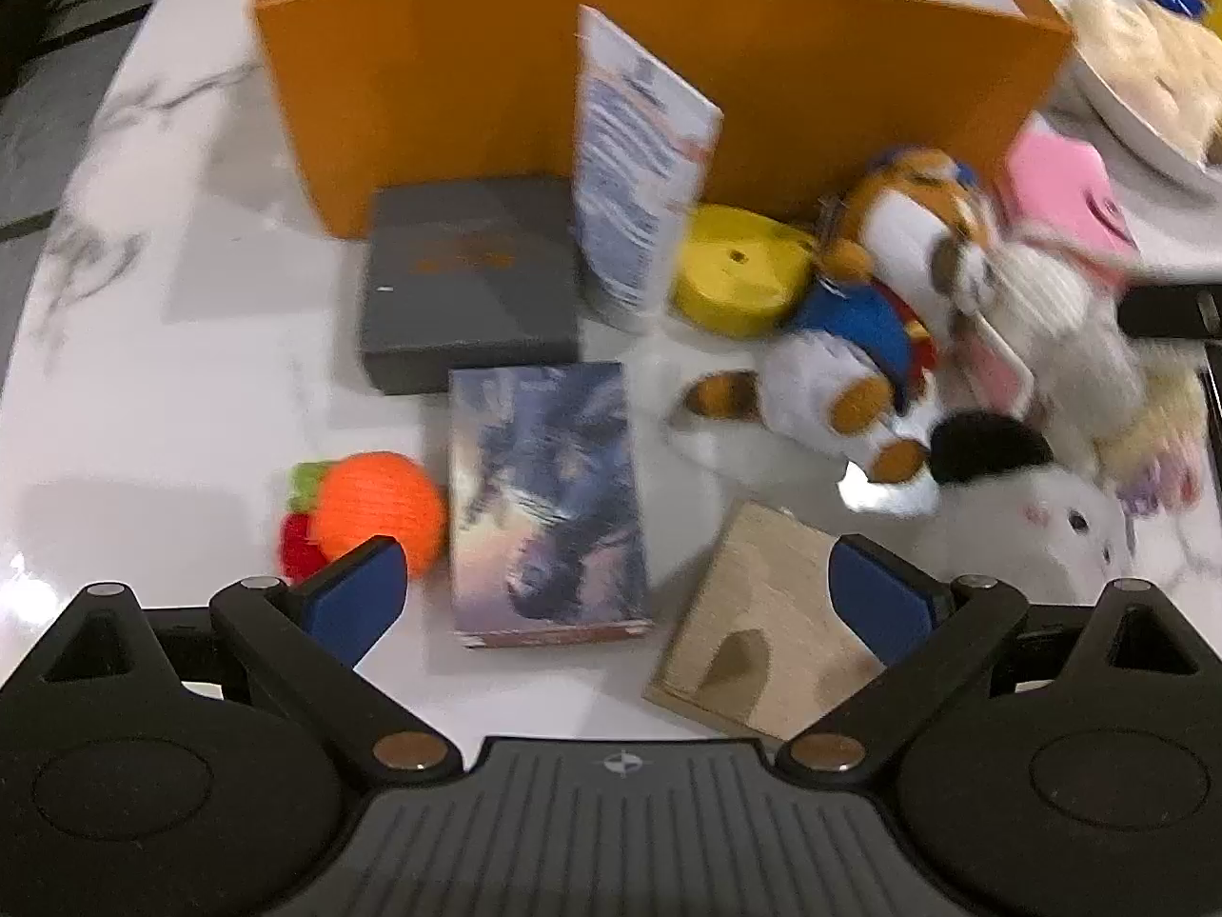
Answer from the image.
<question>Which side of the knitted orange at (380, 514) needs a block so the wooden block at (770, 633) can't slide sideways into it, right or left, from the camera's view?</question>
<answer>right</answer>
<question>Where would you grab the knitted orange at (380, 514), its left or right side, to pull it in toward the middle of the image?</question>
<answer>right</answer>
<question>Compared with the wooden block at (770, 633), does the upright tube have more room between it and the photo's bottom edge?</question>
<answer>yes</answer>
